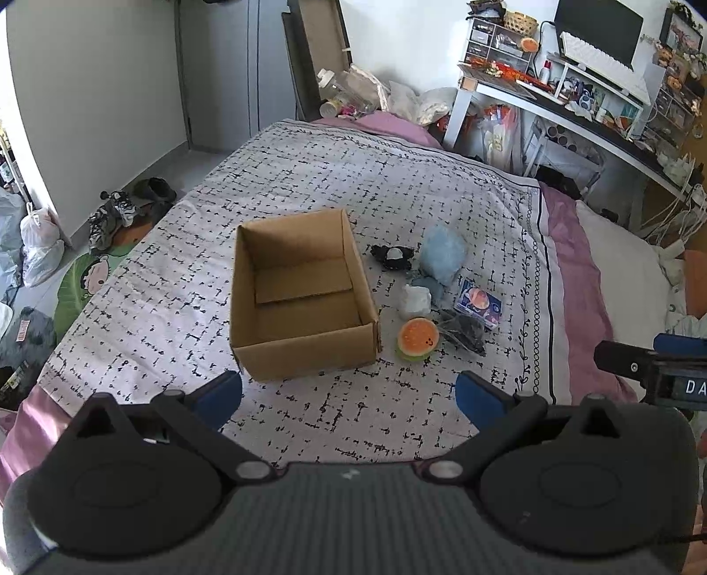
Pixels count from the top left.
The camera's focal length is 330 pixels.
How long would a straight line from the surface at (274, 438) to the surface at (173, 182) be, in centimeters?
approx. 150.7 cm

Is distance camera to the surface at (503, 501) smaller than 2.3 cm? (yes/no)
no

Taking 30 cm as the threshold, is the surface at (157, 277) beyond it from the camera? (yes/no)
yes

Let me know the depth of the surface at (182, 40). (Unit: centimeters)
approx. 112.0 cm

